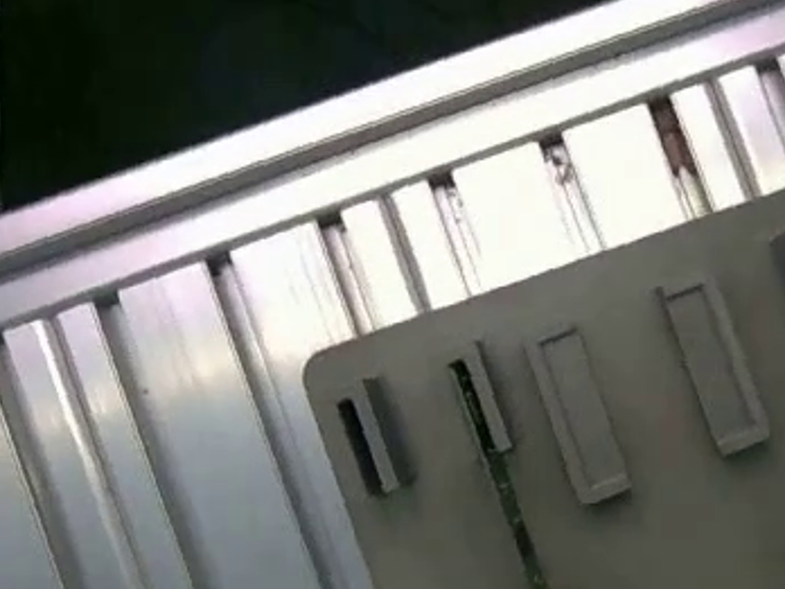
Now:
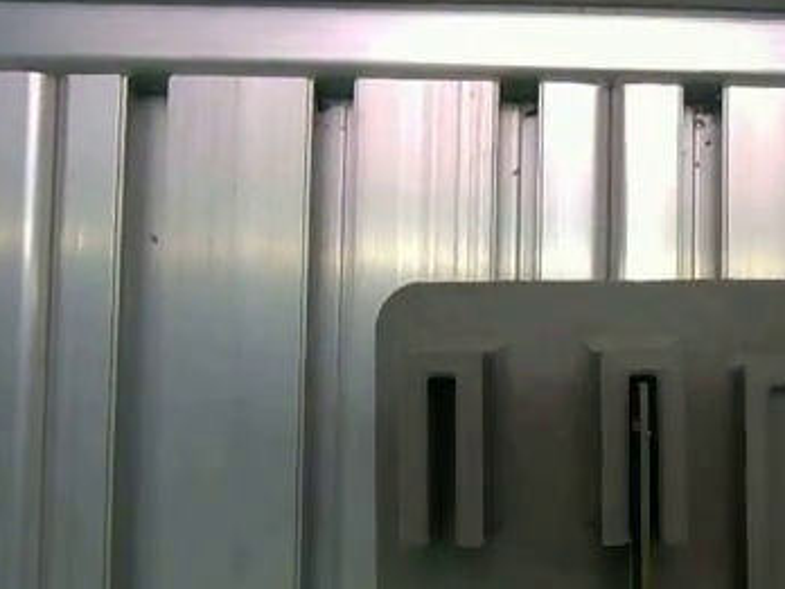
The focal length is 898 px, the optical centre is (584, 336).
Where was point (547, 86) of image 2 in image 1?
[345, 212]
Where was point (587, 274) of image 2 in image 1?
[414, 312]
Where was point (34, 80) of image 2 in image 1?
[37, 325]
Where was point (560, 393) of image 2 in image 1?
[418, 391]
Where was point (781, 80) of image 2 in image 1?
[483, 154]
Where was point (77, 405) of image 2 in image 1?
[138, 506]
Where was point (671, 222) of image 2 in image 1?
[451, 263]
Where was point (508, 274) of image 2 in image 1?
[368, 329]
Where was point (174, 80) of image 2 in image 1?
[121, 293]
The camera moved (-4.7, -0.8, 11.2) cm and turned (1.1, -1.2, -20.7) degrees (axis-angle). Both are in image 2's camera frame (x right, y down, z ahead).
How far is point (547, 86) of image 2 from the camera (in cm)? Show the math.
In image 1: (345, 212)
Lens distortion: small
Without the rotation = (345, 212) rotated by (-1.1, 1.2, 20.7) degrees = (421, 157)
Parallax in x = 421 - 547 = -126 px
Pixels from centre = 421 - 584 = -163 px
Depth = (focal length · move right - pixels from centre · move ahead) / parallax = (898 · (-4.7) - (-163) · 11.2) / (-126) = (-4220.6 - (-1825.6)) / (-126) = -2395 / (-126) = 19.0 cm
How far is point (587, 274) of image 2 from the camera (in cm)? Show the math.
In image 1: (414, 312)
Lens distortion: small
Without the rotation = (414, 312) rotated by (-1.1, 1.2, 20.7) degrees = (449, 274)
Parallax in x = 449 - 587 = -138 px
Pixels from centre = 449 - 584 = -135 px
Depth = (focal length · move right - pixels from centre · move ahead) / parallax = (898 · (-4.7) - (-135) · 11.2) / (-138) = (-4220.6 - (-1512)) / (-138) = -2708.6 / (-138) = 19.6 cm
